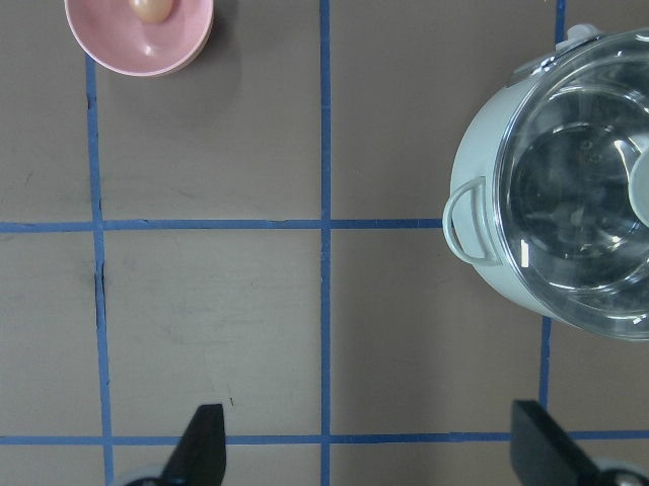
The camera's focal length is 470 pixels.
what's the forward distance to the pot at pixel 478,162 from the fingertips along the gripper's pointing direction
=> Approximately 25.4 centimeters
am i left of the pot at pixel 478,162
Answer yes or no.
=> Yes
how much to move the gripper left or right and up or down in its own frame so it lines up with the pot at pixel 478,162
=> Right: 11.7 centimeters, up: 10.2 centimeters
